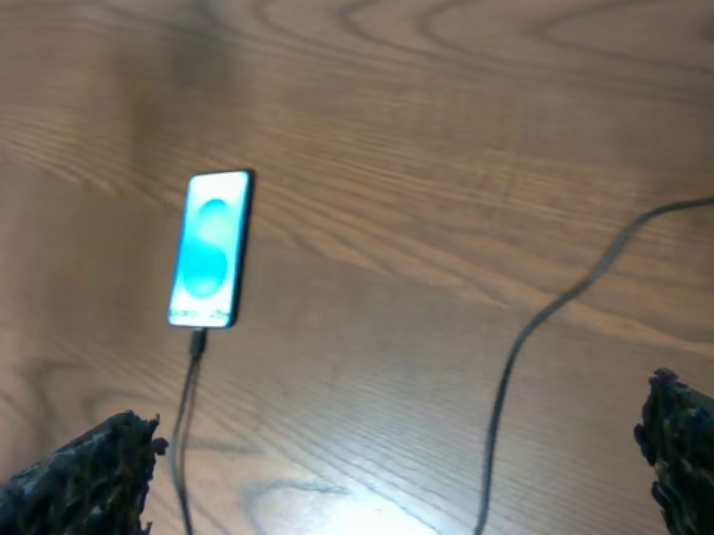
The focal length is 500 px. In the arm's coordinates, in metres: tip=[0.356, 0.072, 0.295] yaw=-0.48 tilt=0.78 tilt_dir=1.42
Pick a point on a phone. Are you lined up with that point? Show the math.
Phone: at (206, 288)
Where the gripper would land if lowered straight down: (499, 418)
Error right in the picture ≈ -0.268 m
Error up in the picture ≈ 0.115 m
Picture right, in the arm's axes = (cos(yaw), sin(yaw)) = (cos(-0.48), sin(-0.48)) = (0.887, -0.462)
Picture up, in the arm's axes = (-sin(yaw), cos(yaw)) = (0.462, 0.887)
Move = error right * picture right + error up * picture up = -0.268 * (0.887, -0.462) + 0.115 * (0.462, 0.887) = (-0.185, 0.226) m
Target = tip + move = (0.356, 0.072) + (-0.185, 0.226) = (0.171, 0.298) m
Length of the move = sqrt((-0.185)^2 + 0.226^2) = 0.292 m
Lined up (within 0.02 m)? 0.292 >= 0.02, so no
